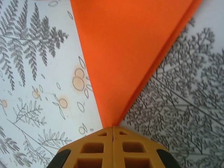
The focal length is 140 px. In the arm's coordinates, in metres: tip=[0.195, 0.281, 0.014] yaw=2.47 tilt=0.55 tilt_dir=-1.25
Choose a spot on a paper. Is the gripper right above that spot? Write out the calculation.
Paper: at (129, 53)
Spot straight below the gripper: (114, 132)
Error right in the picture ~ 0.010 m
Error up in the picture ~ 0.053 m
Picture right, in the arm's axes = (cos(yaw), sin(yaw)) = (cos(2.47), sin(2.47)) = (-0.783, 0.622)
Picture up, in the arm's axes = (-sin(yaw), cos(yaw)) = (-0.622, -0.783)
Move = error right * picture right + error up * picture up = 0.010 * (-0.783, 0.622) + 0.053 * (-0.622, -0.783) = (-0.041, -0.035) m
Goal = tip + move = (0.195, 0.281) + (-0.041, -0.035) = (0.154, 0.246) m
Distance to move = sqrt((-0.041)**2 + (-0.035)**2) = 0.054 m
Lined up (within 0.02 m)? 0.054 >= 0.02, so no
